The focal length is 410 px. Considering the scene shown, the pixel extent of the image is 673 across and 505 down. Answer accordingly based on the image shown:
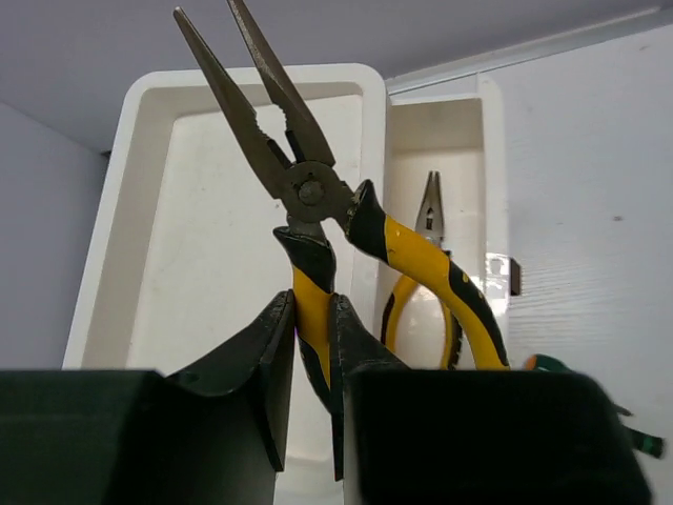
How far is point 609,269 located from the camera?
1.383 feet

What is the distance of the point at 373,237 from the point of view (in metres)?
0.132

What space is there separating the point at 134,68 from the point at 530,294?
0.561 meters

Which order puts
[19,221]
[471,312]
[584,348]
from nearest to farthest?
[471,312]
[584,348]
[19,221]

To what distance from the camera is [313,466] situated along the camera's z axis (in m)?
0.236

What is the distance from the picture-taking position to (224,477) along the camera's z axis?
2.42 inches

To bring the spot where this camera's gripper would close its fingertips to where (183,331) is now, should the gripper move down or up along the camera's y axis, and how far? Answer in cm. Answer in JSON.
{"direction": "down", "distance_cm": 3.6}

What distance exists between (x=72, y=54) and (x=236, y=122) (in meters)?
0.531

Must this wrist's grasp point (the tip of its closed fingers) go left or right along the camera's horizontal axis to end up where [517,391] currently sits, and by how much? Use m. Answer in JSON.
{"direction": "right", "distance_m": 0.021}

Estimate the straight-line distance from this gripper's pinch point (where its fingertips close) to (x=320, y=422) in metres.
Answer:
0.122

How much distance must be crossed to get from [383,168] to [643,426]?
0.356m

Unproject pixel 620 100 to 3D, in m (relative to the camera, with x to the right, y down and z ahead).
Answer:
(0.329, -0.175, 0.459)

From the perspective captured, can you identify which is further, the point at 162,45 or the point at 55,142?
the point at 55,142

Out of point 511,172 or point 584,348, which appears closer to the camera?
point 584,348

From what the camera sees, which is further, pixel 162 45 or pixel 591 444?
pixel 162 45

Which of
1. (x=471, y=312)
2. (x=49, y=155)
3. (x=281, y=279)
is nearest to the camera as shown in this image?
(x=471, y=312)

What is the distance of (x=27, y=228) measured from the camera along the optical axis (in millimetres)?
597

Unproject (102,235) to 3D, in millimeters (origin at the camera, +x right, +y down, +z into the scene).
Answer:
(-156, -15, 284)

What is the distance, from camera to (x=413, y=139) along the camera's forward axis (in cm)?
32.8

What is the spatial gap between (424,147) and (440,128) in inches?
1.08

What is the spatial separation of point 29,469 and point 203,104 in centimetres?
32.5

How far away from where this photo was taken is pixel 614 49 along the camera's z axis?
47.6cm

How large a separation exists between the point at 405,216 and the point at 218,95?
0.237 meters

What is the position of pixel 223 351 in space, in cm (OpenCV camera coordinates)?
(-2.3, 2.1, 9.2)

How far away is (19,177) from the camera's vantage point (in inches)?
23.40

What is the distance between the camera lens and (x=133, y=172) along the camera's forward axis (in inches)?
11.82

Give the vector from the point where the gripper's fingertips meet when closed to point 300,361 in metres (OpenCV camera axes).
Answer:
(-0.012, 0.048, 0.104)
